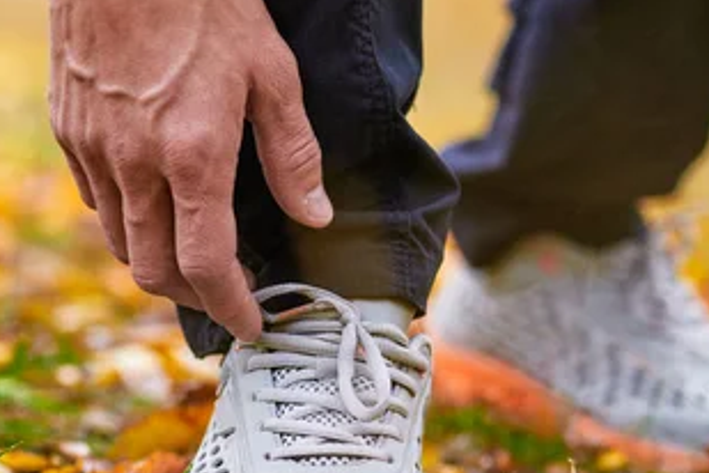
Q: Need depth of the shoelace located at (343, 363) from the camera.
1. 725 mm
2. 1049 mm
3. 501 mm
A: 2
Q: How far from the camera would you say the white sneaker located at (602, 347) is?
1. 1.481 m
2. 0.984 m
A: 1
